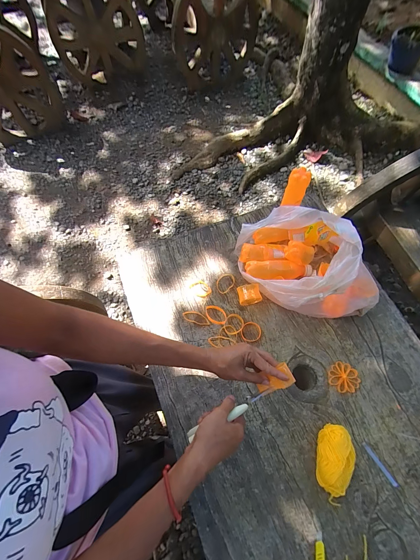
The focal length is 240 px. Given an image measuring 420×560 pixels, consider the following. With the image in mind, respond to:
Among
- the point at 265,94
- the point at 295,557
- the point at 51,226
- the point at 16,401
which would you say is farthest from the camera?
the point at 265,94

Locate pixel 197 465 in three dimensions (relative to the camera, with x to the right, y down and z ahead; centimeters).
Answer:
(-1.6, 23.9, 28.6)

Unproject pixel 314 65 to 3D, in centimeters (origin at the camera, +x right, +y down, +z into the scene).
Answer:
(64.8, -129.8, 152.5)

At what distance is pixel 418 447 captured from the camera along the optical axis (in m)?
0.430

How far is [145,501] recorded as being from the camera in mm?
274

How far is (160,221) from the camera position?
5.248 feet

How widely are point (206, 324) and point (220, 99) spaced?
2.359 m

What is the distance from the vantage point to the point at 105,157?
1.855m

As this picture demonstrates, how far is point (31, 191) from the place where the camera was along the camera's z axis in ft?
5.759

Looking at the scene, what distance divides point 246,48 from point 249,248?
8.190 ft

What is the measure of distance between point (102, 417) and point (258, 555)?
378 mm

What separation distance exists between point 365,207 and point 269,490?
105.6cm

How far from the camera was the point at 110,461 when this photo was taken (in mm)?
305

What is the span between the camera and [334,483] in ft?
1.238

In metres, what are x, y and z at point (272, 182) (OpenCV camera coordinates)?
(0.465, -0.698, 1.762)

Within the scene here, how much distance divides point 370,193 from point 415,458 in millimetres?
846

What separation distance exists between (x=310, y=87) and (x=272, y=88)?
732 millimetres

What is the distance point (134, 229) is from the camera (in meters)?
1.601

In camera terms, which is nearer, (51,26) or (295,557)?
(295,557)

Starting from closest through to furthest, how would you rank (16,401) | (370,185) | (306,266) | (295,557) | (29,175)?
(16,401)
(295,557)
(306,266)
(370,185)
(29,175)

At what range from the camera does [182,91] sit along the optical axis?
84.25 inches

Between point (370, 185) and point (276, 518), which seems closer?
point (276, 518)
